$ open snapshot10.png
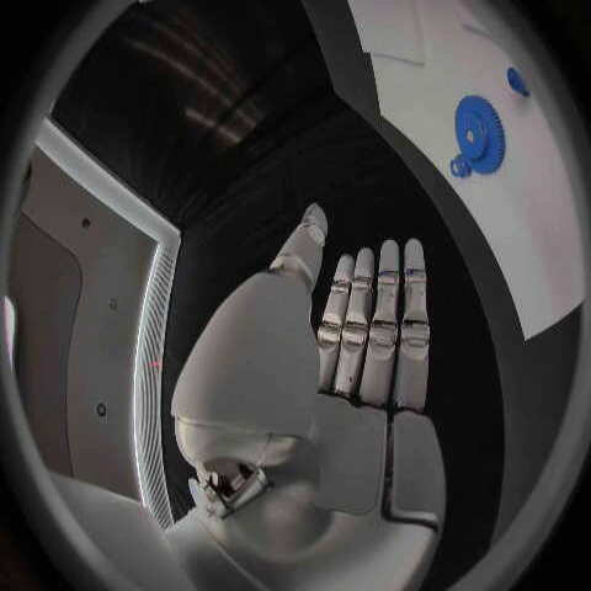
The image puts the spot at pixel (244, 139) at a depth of 115.0 centimeters.
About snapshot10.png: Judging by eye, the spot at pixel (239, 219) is 115.7 centimeters from the camera.
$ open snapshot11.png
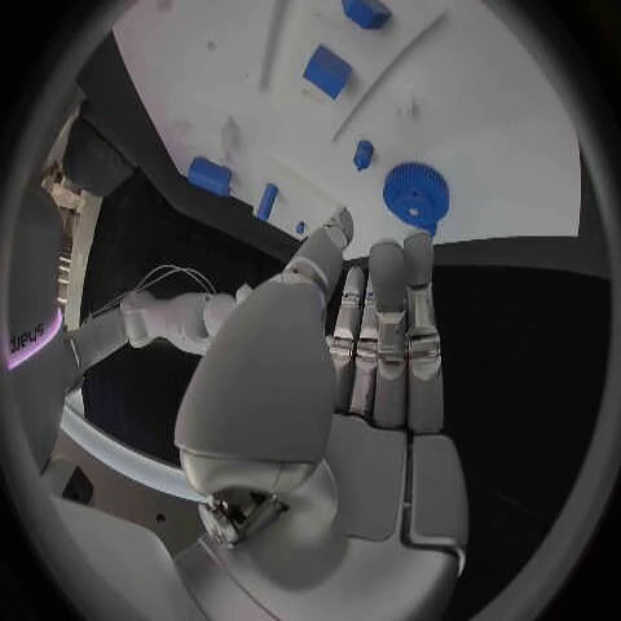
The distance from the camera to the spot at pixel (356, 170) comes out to 14.5 centimeters.
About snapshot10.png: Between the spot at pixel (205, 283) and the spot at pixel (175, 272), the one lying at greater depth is the spot at pixel (175, 272).
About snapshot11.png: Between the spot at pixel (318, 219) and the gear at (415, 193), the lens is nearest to the gear at (415, 193).
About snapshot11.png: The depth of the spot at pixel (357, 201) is 18.7 centimeters.
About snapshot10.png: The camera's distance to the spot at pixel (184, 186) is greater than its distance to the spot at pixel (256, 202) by 18.6 centimeters.
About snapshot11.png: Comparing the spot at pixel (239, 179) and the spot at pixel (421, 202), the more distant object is the spot at pixel (239, 179).
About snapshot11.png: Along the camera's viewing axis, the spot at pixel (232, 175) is 21.6 centimeters out.
